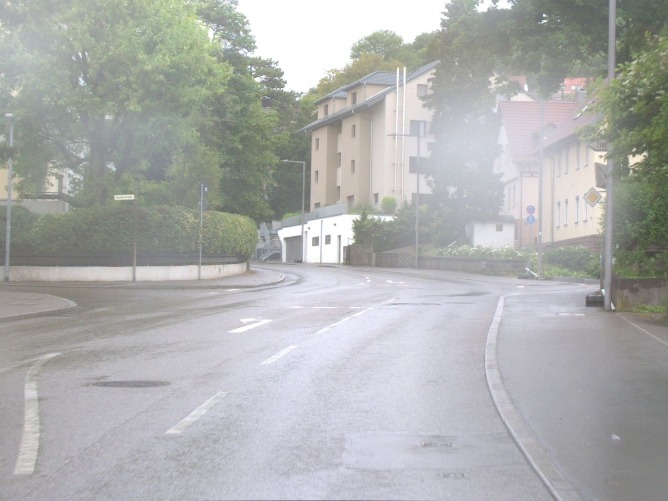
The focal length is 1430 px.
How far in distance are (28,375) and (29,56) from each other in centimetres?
3113

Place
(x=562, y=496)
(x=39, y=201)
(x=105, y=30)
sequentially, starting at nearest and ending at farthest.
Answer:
1. (x=562, y=496)
2. (x=105, y=30)
3. (x=39, y=201)

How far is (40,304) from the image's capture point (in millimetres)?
28231

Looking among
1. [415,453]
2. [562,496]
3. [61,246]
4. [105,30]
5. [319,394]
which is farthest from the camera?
[105,30]

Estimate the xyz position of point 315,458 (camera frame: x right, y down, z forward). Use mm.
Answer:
(-127, 1396, 9665)

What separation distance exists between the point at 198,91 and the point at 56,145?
5268mm

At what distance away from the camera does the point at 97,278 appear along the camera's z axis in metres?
44.3

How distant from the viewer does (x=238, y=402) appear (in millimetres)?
12935

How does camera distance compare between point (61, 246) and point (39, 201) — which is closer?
point (61, 246)

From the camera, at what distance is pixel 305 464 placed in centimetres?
947

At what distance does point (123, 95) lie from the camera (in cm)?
5054

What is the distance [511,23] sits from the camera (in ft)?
121

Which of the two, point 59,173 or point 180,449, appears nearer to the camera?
point 180,449

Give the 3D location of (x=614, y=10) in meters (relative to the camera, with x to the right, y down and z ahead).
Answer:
(6.93, -5.88, 35.42)

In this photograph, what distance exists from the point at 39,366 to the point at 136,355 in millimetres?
1884

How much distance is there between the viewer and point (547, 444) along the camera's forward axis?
10.2 meters

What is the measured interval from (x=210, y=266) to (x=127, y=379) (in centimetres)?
3300

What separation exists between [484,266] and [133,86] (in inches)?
1326

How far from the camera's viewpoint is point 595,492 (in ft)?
27.6

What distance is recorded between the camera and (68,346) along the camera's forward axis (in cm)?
1952

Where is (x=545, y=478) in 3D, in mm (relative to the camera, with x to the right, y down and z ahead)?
(1314, 1410, 8927)

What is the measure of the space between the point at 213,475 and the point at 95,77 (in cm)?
4062

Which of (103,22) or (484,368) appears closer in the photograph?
(484,368)
